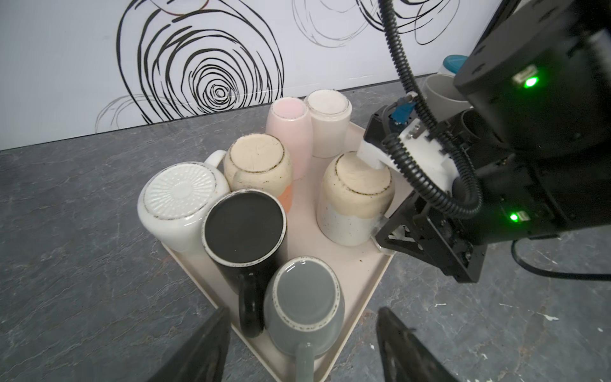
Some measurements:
**Is the straight-line distance from the robot's fingertips to the black mug at <245, 220> more than 4 inches? Yes or no?**
Yes.

**what move in the camera's directions, left/right, up/down and forward/back, gets the black mug at <245, 220> to where the grey mug at <304, 308> is? I need it in inches.**
right by 2.2, down by 2.2, back by 1.8

**To put the tray at <359, 263> where the black mug at <245, 220> is, should it go right or left in the photo?**
left

**The tray at <359, 263> is the target. Does the grey mug at <304, 308> need to go farther from the camera or closer to it to reach it? Answer with one word.**
farther

